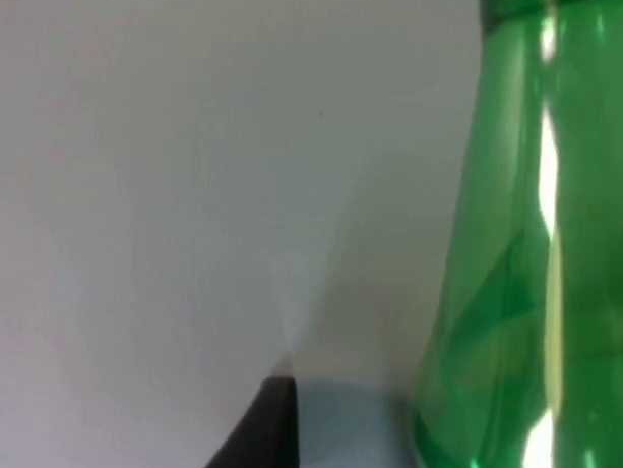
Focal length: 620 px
[request] Under 77 millimetres from the camera, the point at <64, 343>? Write 1 for yes and 0 for no.
[reply] 0
[request] camera to the point at <314, 217> distance pls
[reply] 106 millimetres.
[request] Can you measure the point at <253, 45> to the point at <134, 306>?
[reply] 48 millimetres.
